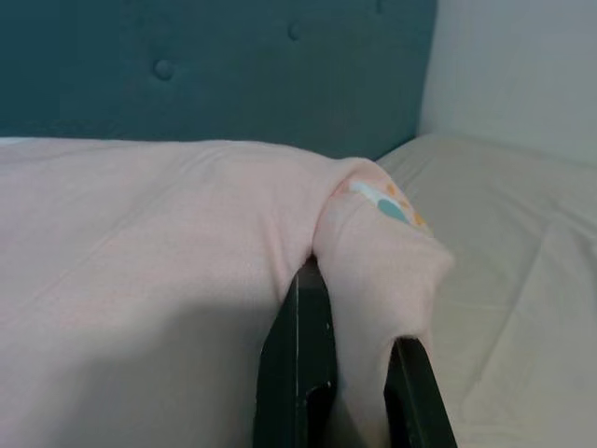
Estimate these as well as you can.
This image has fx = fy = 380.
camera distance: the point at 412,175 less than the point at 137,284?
Nope
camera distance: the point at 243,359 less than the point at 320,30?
Yep
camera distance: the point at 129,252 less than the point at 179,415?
Nope
